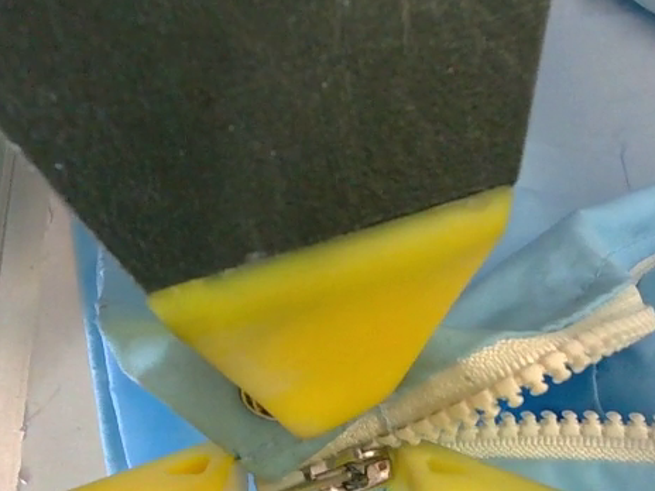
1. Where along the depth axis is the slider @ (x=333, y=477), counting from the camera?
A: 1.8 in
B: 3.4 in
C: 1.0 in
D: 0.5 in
B: 3.4 in
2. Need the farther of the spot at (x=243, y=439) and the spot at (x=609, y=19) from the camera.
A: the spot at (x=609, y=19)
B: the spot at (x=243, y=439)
A: the spot at (x=609, y=19)
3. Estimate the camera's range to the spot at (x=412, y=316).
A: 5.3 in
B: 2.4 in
B: 2.4 in
